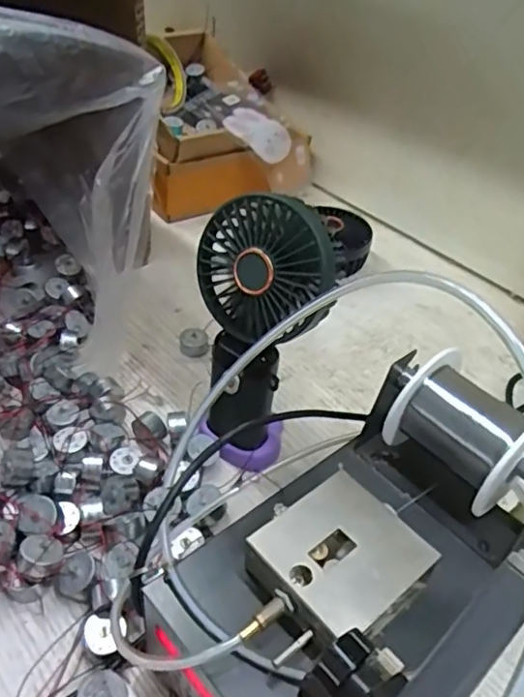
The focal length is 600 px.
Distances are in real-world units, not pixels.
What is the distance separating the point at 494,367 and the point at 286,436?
0.692 feet

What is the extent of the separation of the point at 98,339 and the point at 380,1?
16.83 inches

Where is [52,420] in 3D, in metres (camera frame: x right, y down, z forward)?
(-0.147, 0.051, 0.425)

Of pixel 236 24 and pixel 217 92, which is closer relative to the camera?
pixel 217 92

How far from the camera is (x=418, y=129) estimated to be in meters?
0.63

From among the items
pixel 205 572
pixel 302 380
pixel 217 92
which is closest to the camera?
pixel 205 572

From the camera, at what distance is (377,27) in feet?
2.00

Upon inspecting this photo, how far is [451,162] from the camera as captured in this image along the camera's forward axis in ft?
2.05

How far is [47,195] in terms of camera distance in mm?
554

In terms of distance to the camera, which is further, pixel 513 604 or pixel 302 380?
pixel 302 380

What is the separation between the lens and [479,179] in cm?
61.6

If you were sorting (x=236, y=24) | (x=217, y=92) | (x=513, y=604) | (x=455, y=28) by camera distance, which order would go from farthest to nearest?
(x=236, y=24), (x=217, y=92), (x=455, y=28), (x=513, y=604)

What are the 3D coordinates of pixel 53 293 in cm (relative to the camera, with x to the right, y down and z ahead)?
(-18.2, -4.8, 52.8)

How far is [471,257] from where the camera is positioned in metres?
0.64

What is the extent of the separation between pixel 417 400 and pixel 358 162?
44.5cm

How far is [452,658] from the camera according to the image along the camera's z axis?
16.8cm

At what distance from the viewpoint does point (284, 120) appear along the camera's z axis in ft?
2.20

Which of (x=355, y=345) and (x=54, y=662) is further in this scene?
(x=355, y=345)

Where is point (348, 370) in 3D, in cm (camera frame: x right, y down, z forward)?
(7.5, 1.9, 52.6)

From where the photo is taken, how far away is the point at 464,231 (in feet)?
2.09

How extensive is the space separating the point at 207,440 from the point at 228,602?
150 mm
